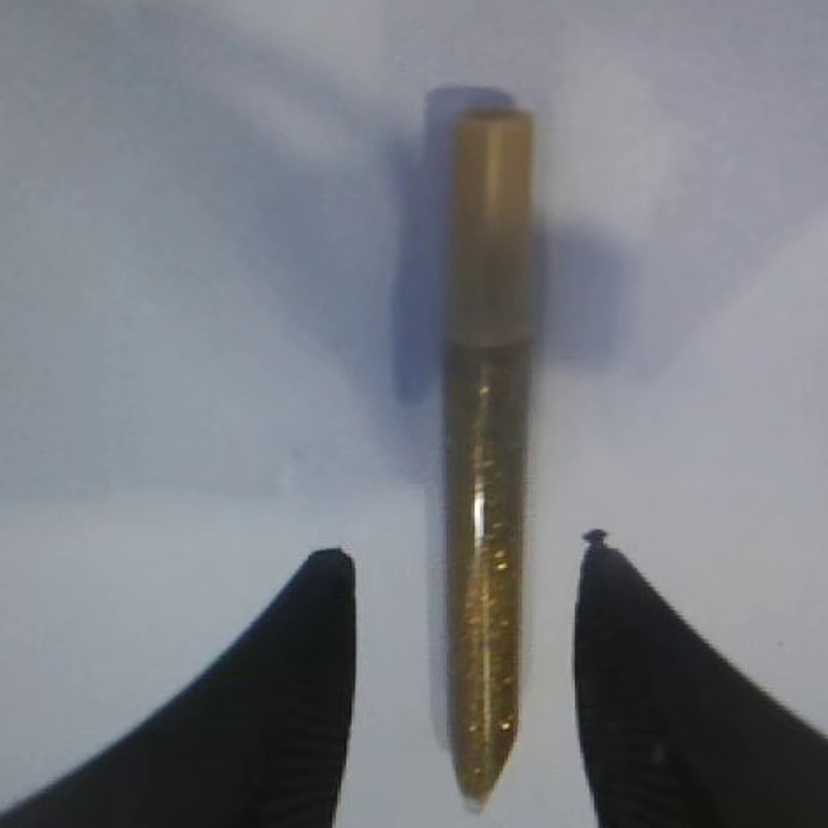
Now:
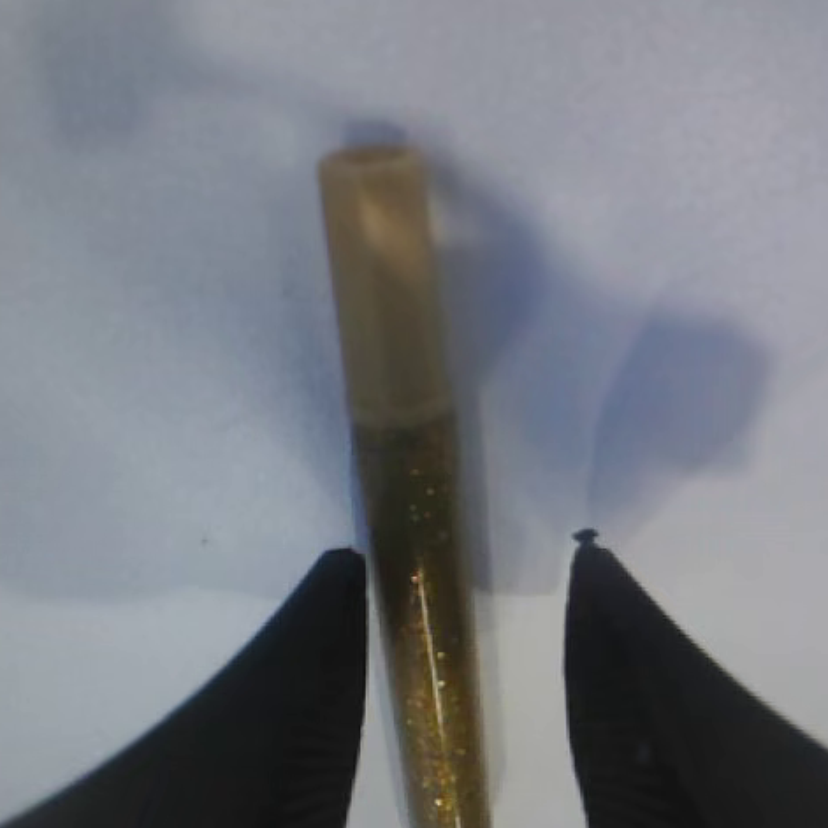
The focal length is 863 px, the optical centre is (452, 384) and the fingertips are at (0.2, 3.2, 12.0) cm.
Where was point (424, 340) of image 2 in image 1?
[516, 276]
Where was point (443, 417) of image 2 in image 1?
[523, 342]
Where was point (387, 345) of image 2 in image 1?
[486, 279]
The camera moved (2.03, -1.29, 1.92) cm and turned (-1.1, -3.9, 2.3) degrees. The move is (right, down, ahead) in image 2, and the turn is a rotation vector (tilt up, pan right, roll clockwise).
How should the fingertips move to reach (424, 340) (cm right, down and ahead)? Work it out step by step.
In image 1: (516, 276)
Lens distortion: small
Without the rotation = (516, 276) rotated by (1.1, 3.9, -2.3) degrees = (571, 255)
Shift in x = 571 - 424 = 147 px
Pixels from centre = 571 - 452 = 119 px
Depth = (focal length * move right - pixels from centre * move ahead) / shift = (863 * 2.03 - 119 * 1.92) / 147 = (1751.89 - 228.48) / 147 = 1523.41 / 147 = 10.4 cm
Right of the camera = (x - centre x) * depth / focal length = (424 - 452) * 10.4 / 863 = -0.3 cm
Down from the camera = (y - centre y) * depth / focal length = (340 - 384) * 10.4 / 863 = -0.5 cm
From the fingertips = (right, down, depth) - fingertips = (-0.3, -0.5, 10.4) - (0.2, 3.2, 12.0) = (-0.5, -3.7, -1.6) cm
Between the fingers? no
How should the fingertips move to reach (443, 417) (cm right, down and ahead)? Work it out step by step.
In image 1: (523, 342)
Lens distortion: small
Without the rotation = (523, 342) rotated by (1.1, 3.9, -2.3) degrees = (581, 321)
Shift in x = 581 - 443 = 138 px
Pixels from centre = 581 - 452 = 129 px
Depth = (focal length * move right - pixels from centre * move ahead) / shift = (863 * 2.03 - 129 * 1.92) / 138 = (1751.89 - 247.68) / 138 = 1504.21 / 138 = 10.9 cm
Right of the camera = (x - centre x) * depth / focal length = (443 - 452) * 10.9 / 863 = -0.1 cm
Down from the camera = (y - centre y) * depth / focal length = (417 - 384) * 10.9 / 863 = 0.4 cm
From the fingertips = (right, down, depth) - fingertips = (-0.1, 0.4, 10.9) - (0.2, 3.2, 12.0) = (-0.3, -2.8, -1.1) cm
Between the fingers? no
